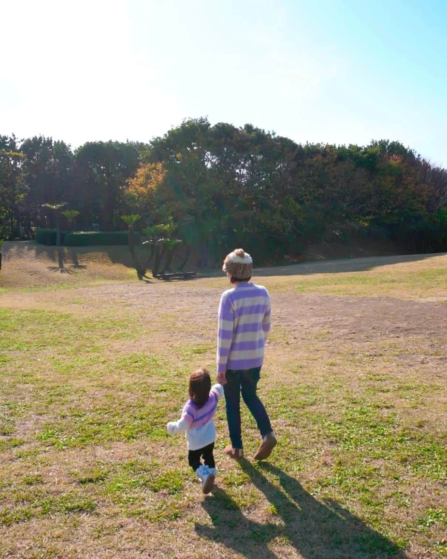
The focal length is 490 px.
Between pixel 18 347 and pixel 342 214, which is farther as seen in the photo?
pixel 342 214

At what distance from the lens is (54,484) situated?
3354 mm

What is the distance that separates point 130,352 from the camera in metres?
7.44

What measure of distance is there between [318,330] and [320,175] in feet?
84.9

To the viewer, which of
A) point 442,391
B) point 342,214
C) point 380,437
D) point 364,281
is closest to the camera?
point 380,437

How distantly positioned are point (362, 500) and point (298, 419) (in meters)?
1.43

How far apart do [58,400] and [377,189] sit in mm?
33641

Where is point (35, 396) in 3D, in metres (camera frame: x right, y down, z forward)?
(-2.04, 1.27, 5.31)

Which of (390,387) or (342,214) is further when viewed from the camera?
(342,214)

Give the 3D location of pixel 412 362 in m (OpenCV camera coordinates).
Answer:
(2.55, 1.12, 6.59)

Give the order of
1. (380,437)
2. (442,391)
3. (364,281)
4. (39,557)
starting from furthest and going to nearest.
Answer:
(364,281) → (442,391) → (380,437) → (39,557)

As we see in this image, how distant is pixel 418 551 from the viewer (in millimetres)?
2615

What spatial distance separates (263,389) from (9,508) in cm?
301

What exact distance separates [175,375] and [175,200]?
2320 cm

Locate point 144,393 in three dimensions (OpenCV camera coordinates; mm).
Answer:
(-859, 1247, 5332)

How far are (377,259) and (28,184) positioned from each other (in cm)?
2770

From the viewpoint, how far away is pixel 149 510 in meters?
3.03

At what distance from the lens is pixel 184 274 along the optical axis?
2267cm

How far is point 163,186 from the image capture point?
94.6 ft

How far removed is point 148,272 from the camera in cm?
2617

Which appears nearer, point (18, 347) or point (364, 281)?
point (18, 347)

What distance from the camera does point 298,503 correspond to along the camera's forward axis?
313 centimetres

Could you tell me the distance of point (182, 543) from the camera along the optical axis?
272 centimetres
